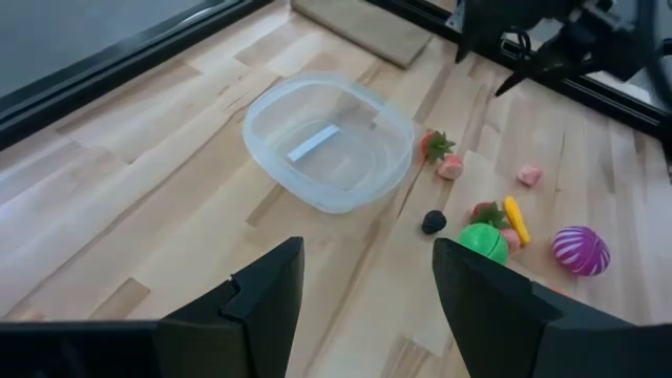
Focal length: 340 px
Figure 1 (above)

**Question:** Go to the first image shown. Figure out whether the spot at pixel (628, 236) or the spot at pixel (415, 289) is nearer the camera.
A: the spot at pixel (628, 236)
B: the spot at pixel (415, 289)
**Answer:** B

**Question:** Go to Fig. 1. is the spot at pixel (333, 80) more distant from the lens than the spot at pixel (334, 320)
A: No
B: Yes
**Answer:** B

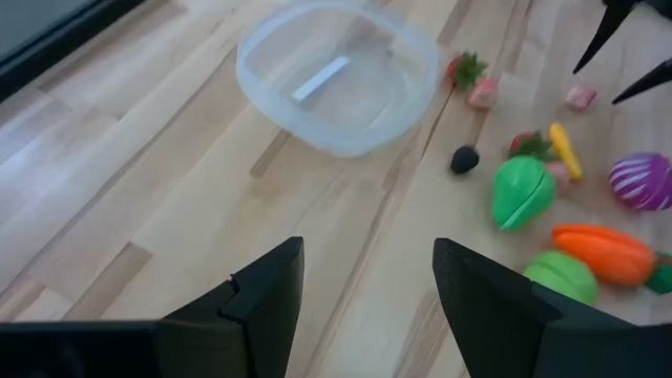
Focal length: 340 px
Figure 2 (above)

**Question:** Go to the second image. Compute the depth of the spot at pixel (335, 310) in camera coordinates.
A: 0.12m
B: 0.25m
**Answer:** B

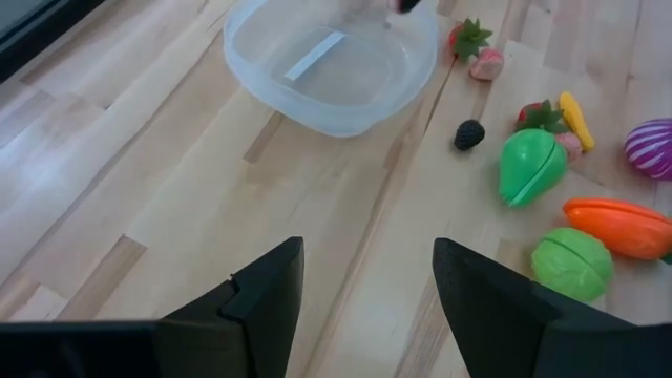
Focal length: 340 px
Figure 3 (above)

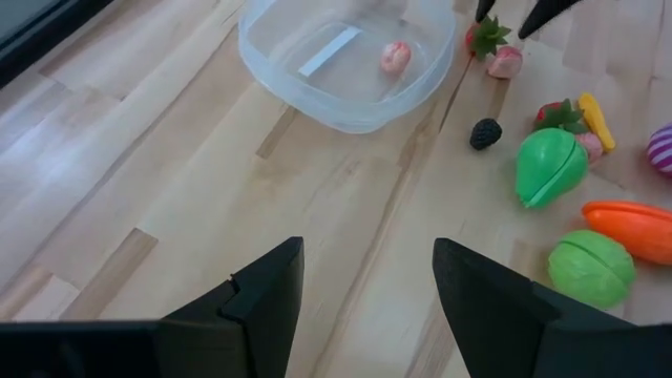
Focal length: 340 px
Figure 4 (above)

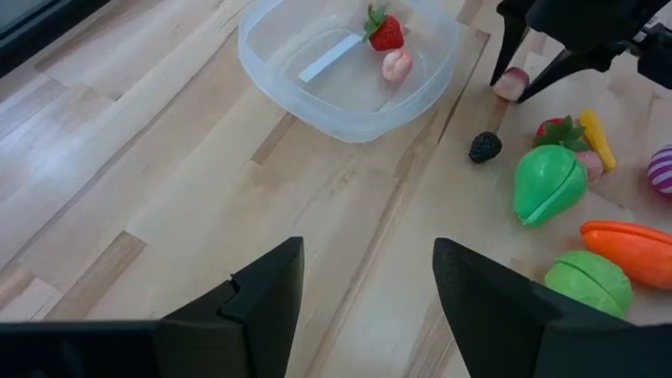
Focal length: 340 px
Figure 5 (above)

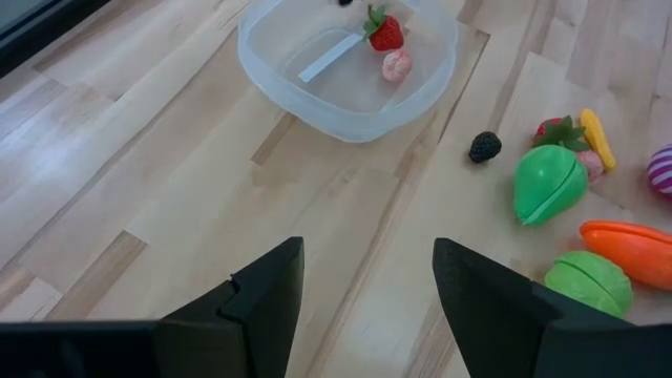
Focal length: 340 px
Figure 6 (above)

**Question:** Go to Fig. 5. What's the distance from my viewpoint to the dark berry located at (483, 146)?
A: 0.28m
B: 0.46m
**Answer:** A

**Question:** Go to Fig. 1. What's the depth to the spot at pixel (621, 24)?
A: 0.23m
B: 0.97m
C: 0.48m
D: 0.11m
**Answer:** A

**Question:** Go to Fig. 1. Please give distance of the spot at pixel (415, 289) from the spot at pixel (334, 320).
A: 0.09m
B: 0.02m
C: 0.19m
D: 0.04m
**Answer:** A

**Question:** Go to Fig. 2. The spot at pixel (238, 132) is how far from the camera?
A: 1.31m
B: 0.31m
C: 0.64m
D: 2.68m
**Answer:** B

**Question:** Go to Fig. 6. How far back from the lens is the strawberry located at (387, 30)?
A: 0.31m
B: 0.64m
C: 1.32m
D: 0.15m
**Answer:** A

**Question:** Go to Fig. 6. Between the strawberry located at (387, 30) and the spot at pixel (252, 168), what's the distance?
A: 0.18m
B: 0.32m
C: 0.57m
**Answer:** A

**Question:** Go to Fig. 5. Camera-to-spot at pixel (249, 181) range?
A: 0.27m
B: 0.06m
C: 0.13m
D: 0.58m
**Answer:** A

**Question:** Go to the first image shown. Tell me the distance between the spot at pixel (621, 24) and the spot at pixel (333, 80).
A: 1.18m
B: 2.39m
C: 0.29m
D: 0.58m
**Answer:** C

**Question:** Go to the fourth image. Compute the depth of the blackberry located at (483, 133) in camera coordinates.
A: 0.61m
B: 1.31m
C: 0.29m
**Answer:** C

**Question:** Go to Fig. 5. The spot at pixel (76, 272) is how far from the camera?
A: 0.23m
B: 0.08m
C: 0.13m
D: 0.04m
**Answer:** A

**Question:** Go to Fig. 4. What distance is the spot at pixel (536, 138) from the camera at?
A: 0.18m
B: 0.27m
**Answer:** B

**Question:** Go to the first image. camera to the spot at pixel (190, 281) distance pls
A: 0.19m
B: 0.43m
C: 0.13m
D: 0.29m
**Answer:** D

